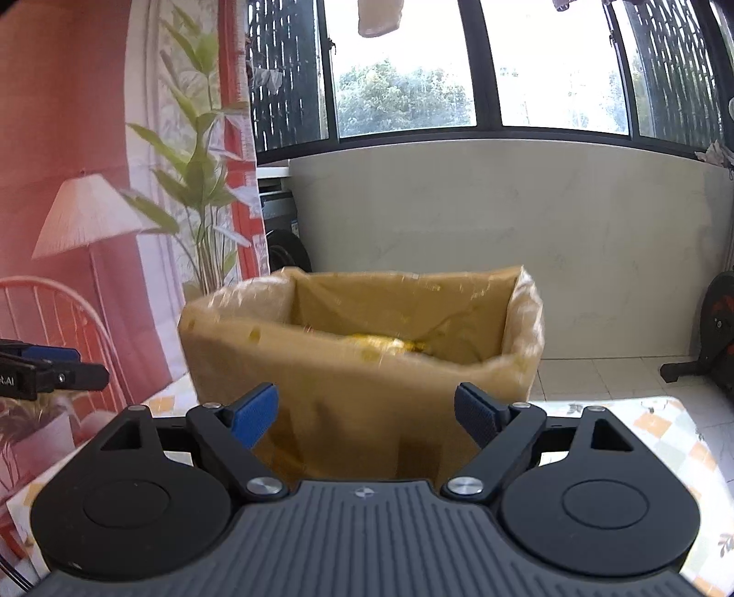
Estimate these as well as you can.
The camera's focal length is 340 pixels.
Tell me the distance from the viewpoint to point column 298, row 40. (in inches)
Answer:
55.8
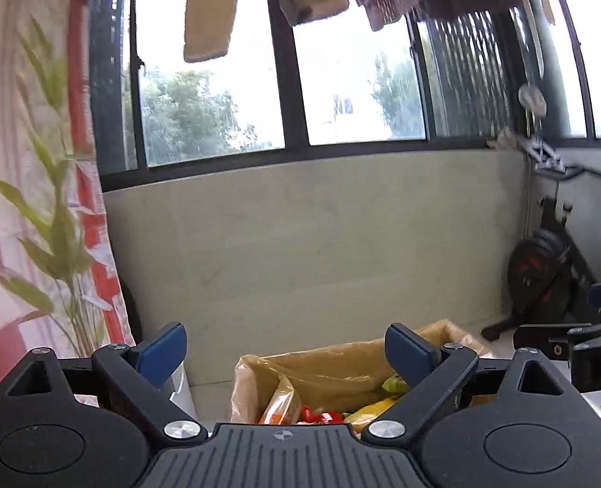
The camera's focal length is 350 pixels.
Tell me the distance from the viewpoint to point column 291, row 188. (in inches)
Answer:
58.7
